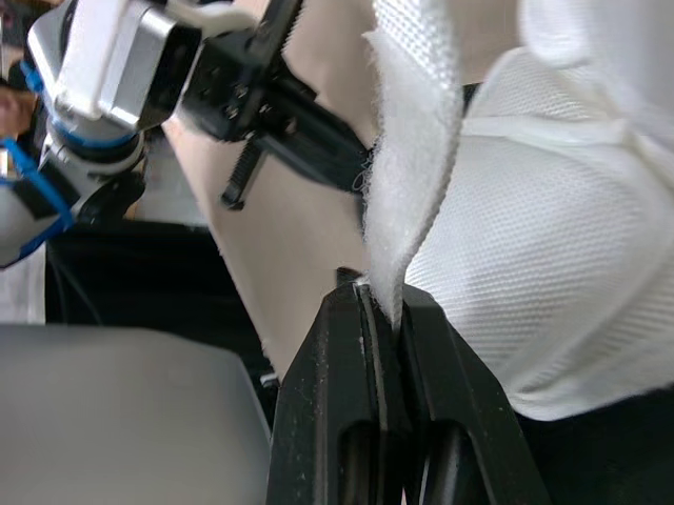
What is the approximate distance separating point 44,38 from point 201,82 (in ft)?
0.357

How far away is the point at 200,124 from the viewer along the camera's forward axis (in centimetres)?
18.6

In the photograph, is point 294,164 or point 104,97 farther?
point 294,164

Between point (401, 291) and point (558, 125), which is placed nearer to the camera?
point (401, 291)

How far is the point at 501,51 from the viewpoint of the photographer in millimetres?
163

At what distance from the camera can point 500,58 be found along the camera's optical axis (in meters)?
0.164

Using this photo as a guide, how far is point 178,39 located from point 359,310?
0.390 ft

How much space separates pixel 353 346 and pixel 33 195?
0.333 metres

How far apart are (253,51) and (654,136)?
0.496ft

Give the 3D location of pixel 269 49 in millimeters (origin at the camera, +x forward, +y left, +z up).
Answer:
(177, 30, 89)

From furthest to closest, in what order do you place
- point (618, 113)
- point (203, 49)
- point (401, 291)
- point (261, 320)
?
point (261, 320), point (203, 49), point (618, 113), point (401, 291)

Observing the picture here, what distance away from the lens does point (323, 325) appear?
0.225 ft

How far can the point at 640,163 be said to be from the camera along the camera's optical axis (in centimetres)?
11.7

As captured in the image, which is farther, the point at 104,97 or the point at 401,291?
the point at 104,97

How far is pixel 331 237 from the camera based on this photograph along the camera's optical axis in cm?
24.7

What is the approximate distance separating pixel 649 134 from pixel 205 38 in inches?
6.49

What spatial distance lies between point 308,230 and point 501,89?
144 millimetres

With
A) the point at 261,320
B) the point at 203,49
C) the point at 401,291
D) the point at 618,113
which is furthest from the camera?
the point at 261,320

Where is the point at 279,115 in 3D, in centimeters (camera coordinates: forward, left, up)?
(18.5, 2.7, 6.3)

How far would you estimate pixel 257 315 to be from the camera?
31.7 centimetres

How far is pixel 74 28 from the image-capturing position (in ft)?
0.401

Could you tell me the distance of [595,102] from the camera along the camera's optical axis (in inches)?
5.16

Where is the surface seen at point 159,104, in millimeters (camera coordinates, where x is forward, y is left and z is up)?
(147, 65, 55)
